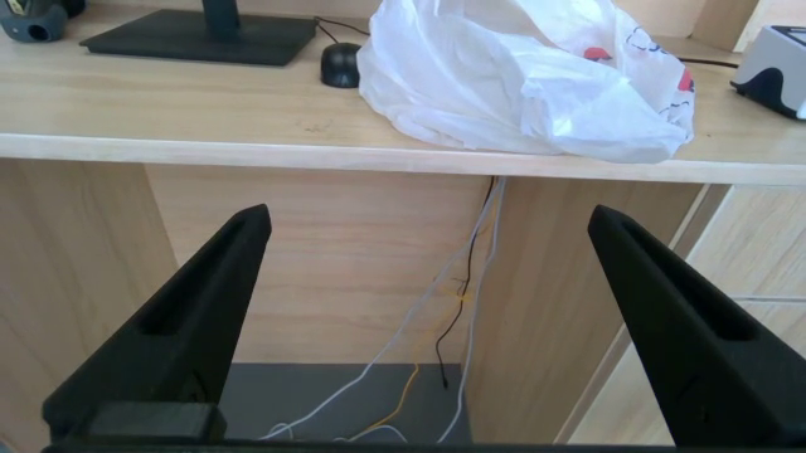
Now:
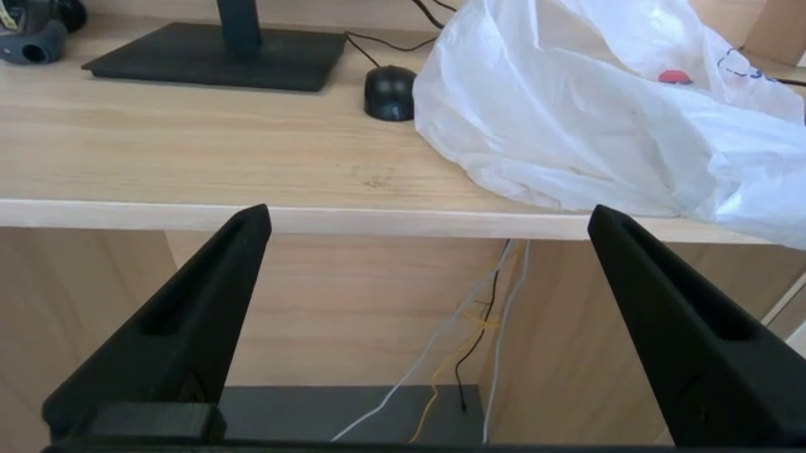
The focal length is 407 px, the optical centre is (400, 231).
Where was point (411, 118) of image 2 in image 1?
[357, 85]
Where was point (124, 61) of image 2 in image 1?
[116, 39]
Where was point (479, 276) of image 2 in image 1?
[454, 254]
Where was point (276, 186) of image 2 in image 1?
[233, 131]
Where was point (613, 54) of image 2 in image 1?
[542, 34]
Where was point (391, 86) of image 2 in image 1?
[343, 58]
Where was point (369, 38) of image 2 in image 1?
[339, 24]
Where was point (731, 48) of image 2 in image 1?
[637, 27]
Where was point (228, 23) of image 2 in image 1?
[210, 10]
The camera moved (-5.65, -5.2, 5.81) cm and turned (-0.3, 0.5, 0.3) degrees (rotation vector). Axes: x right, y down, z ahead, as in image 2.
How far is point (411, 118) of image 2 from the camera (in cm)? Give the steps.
Match in image 1: (357, 85)
Lens distortion: small
With the camera's turn undone = (357, 85) rotated by (0.3, -0.5, -0.3) degrees = (353, 83)
Shift in x = 353 − 411 = -58 px
Pixels from centre = 353 − 400 = -47 px
Depth = (focal length × move right − pixels from centre × move ahead) / shift = (407 × (-5.65) − (-47) × 5.81) / (-58) = (-2299.55 − (-273.07)) / (-58) = -2026.48 / (-58) = 34.9 cm
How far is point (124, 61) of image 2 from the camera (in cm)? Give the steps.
Match in image 1: (116, 39)
Lens distortion: small
With the camera's turn undone = (116, 39) rotated by (0.3, -0.5, -0.3) degrees = (109, 37)
Shift in y = 37 − 61 = -24 px
Pixels from centre = 37 − 231 = -194 px
Depth = (focal length × move down − pixels from centre × move ahead) / shift = (407 × (-5.2) − (-194) × 5.81) / (-24) = (-2116.4 − (-1127.14)) / (-24) = -989.26 / (-24) = 41.2 cm
